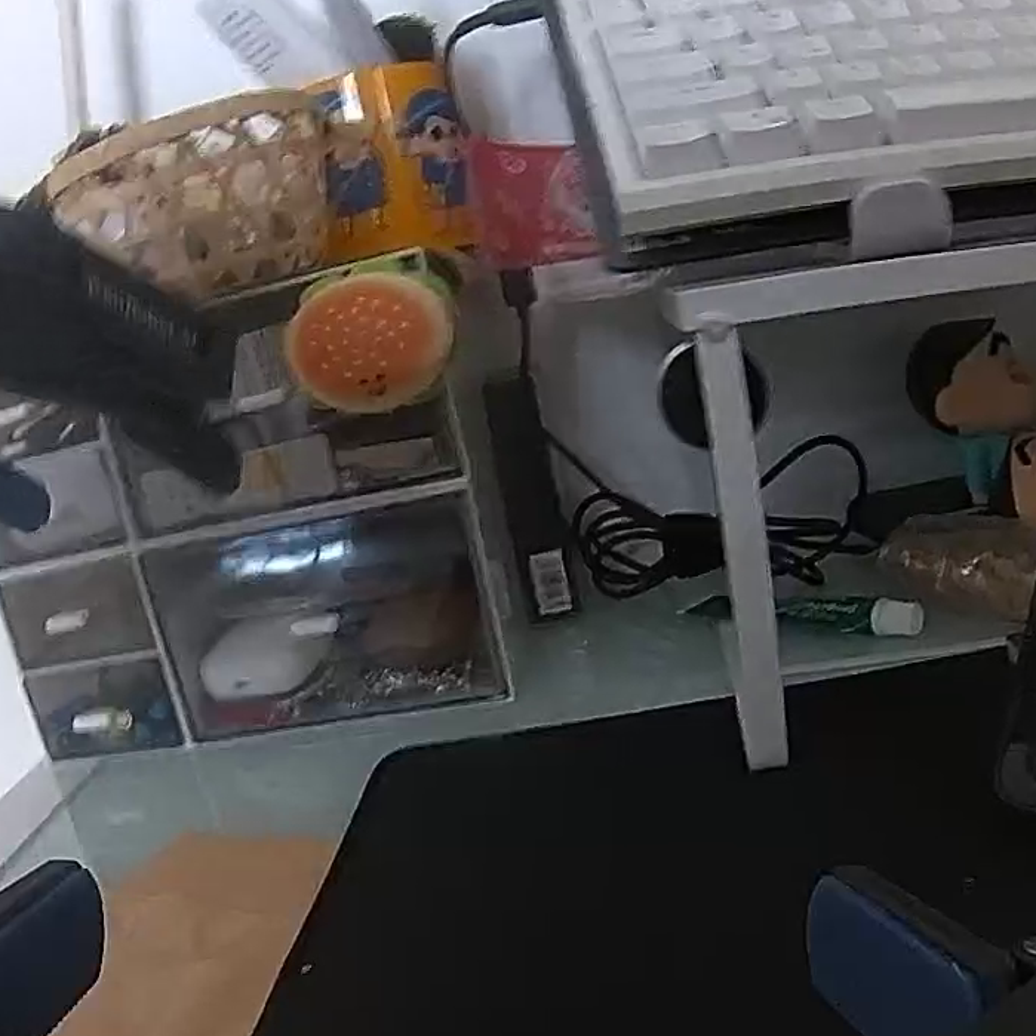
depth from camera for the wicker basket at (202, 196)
That's 0.380 m.
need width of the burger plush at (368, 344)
roughly 0.063 m
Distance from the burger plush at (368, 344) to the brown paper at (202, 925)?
I'd say 0.206 m.
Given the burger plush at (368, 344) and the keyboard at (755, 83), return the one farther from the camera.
The burger plush, by depth.
